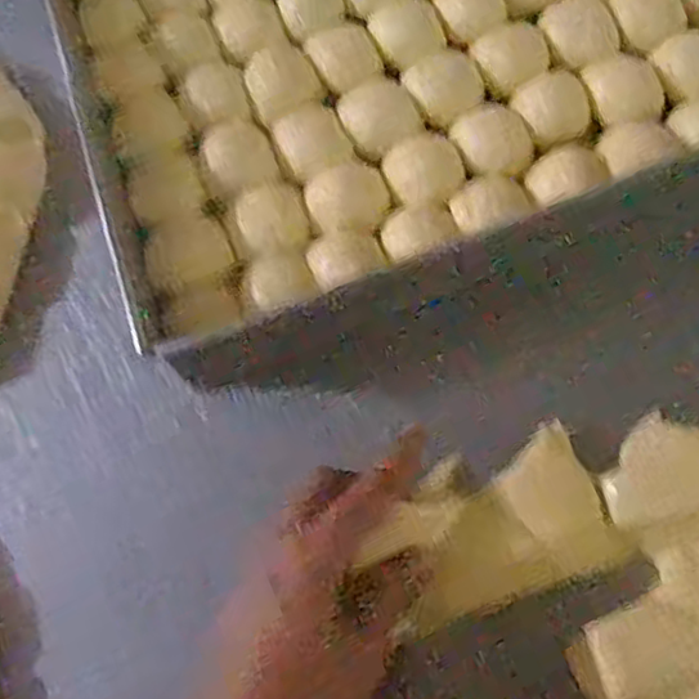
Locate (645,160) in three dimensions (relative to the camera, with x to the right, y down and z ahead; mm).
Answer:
(159, -102, 420)

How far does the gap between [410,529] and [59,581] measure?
0.559 feet

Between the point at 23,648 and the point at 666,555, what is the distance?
0.293m

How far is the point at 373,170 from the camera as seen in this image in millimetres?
443

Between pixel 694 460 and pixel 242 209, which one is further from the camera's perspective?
pixel 242 209

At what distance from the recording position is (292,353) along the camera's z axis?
0.410 m

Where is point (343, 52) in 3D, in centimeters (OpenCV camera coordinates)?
(-0.4, -17.5, 47.2)

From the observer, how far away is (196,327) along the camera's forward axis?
1.361 ft

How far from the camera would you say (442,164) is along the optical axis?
0.436m

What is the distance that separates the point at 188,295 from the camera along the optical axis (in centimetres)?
42.5

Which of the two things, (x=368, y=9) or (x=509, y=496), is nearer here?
(x=509, y=496)

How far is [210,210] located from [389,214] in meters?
0.096

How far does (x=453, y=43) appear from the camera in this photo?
18.26 inches

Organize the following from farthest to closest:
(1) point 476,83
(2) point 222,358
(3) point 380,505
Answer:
(1) point 476,83, (2) point 222,358, (3) point 380,505

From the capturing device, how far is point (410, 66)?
0.461 meters

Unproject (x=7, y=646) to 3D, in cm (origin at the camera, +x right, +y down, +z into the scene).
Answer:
(-15.2, 13.2, 40.9)

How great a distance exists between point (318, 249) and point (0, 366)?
17.7cm

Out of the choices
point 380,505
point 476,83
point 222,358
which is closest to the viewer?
point 380,505

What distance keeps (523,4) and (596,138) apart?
103mm

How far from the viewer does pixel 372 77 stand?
0.463 m

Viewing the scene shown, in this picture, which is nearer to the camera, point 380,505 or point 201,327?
point 380,505

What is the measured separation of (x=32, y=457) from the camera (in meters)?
0.438

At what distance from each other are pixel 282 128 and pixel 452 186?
0.341ft
